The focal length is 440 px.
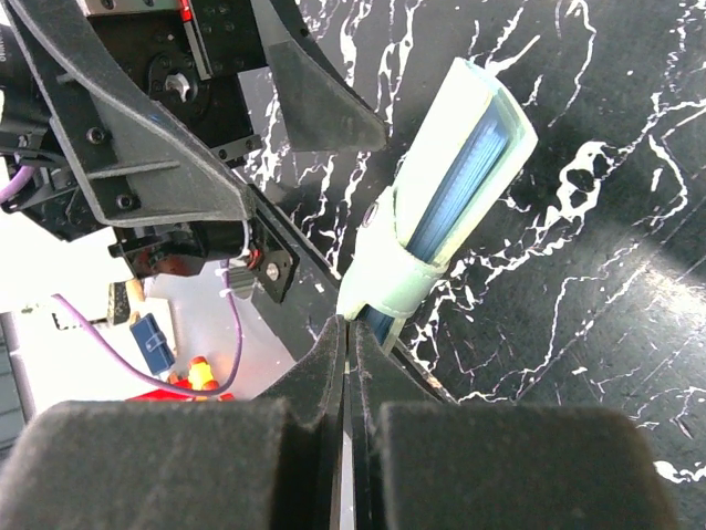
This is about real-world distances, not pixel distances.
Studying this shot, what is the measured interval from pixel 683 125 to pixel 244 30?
227 mm

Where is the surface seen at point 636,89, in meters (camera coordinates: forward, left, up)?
(0.214, -0.141, 0.087)

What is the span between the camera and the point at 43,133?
0.814ft

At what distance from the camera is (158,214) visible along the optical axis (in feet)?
0.62

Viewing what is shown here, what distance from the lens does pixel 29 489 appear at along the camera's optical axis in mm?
30

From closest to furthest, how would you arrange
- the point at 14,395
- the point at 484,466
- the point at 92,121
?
1. the point at 484,466
2. the point at 92,121
3. the point at 14,395

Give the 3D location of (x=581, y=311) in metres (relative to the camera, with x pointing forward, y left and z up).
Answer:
(0.249, -0.132, -0.027)

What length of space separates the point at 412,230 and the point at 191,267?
379 millimetres

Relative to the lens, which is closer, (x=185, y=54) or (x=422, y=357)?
(x=185, y=54)

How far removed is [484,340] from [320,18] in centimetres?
30.0

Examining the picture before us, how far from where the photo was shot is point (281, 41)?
23.5 centimetres

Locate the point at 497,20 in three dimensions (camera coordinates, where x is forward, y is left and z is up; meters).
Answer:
(0.260, -0.087, 0.147)

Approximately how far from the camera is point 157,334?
77.2 centimetres

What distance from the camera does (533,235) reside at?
0.26m

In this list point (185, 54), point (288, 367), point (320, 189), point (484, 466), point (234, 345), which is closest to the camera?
point (484, 466)

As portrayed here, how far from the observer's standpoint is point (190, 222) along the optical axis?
445 millimetres

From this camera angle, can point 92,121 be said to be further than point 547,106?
No

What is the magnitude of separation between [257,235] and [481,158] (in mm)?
418

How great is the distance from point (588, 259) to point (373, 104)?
0.649 feet

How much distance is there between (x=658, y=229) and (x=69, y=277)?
1.456 ft

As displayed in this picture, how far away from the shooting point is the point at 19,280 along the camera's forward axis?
14.28 inches

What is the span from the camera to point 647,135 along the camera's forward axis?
213mm

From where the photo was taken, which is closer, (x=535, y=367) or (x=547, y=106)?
(x=547, y=106)
